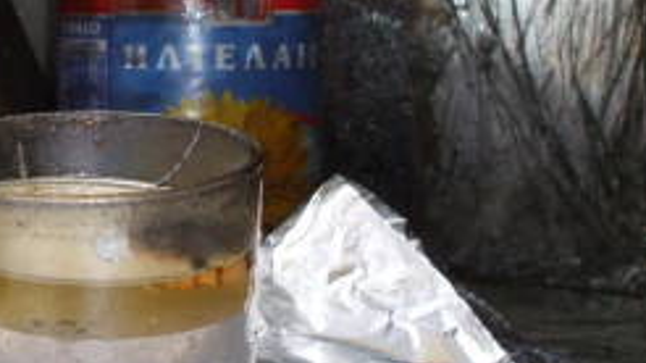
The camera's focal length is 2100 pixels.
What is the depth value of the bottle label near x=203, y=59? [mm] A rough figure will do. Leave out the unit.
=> 599
